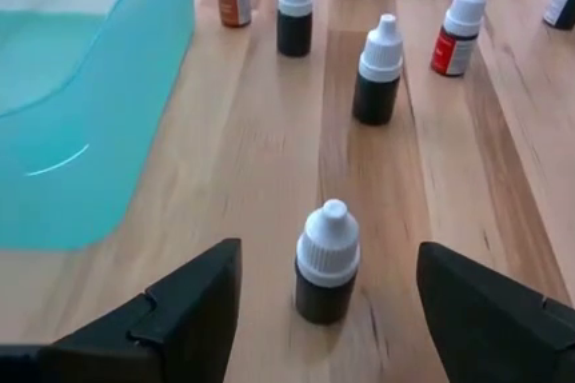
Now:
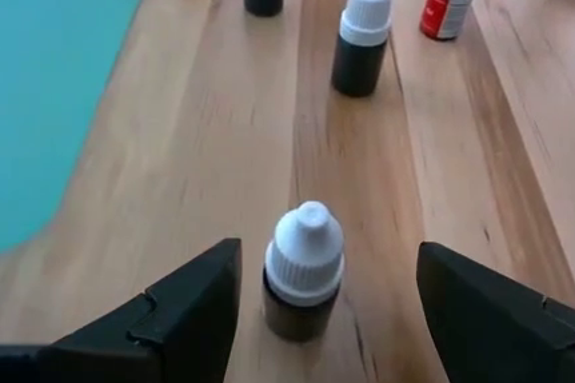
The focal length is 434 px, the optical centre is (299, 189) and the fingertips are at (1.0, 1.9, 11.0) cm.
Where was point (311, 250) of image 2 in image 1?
[334, 236]
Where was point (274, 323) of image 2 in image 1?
[302, 305]
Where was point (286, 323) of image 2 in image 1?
[312, 305]
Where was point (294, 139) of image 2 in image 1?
[319, 161]
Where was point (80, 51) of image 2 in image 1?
[145, 88]
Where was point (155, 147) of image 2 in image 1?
[202, 168]
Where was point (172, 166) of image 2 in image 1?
[216, 183]
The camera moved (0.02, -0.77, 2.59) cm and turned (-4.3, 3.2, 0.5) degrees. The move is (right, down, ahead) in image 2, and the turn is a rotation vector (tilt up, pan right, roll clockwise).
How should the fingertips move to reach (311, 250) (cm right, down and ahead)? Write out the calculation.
Same point in image 1: (334, 236)
Lens distortion: small
Without the rotation = (334, 236) rotated by (4.3, -3.2, -0.5) degrees = (310, 203)
Disparity in y = 203 - 250 = -47 px
Pixels from centre = 203 - 189 = 14 px
Depth = (focal length * move down - pixels from centre * move ahead) / disparity = (434 * (-0.77) - 14 * 2.59) / (-47) = (-334.18 - 36.26) / (-47) = -370.44 / (-47) = 7.9 cm
Right of the camera = (x - centre x) * depth / focal length = (311 - 299) * 7.9 / 434 = 0.2 cm
Down from the camera = (y - centre y) * depth / focal length = (250 - 189) * 7.9 / 434 = 1.1 cm
Offset = (right, down, depth) - fingertips = (0.2, 1.1, 7.9) - (1.0, 1.9, 11.0) = (-0.8, -0.8, -3.1) cm
Would closing now pinch that exact spot? no
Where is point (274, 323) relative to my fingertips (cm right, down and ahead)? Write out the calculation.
Same point in image 1: (302, 305)
Lens distortion: small
Without the rotation = (302, 305) rotated by (4.3, -3.2, -0.5) degrees = (279, 271)
Disparity in y = 271 - 323 = -52 px
Pixels from centre = 271 - 189 = 82 px
Depth = (focal length * move down - pixels from centre * move ahead) / disparity = (434 * (-0.77) - 82 * 2.59) / (-52) = (-334.18 - 212.38) / (-52) = -546.56 / (-52) = 10.5 cm
Right of the camera = (x - centre x) * depth / focal length = (274 - 299) * 10.5 / 434 = -0.6 cm
Down from the camera = (y - centre y) * depth / focal length = (323 - 189) * 10.5 / 434 = 3.2 cm
Offset = (right, down, depth) - fingertips = (-0.6, 3.2, 10.5) - (1.0, 1.9, 11.0) = (-1.6, 1.3, -0.5) cm
Would closing now pinch that exact spot? maybe
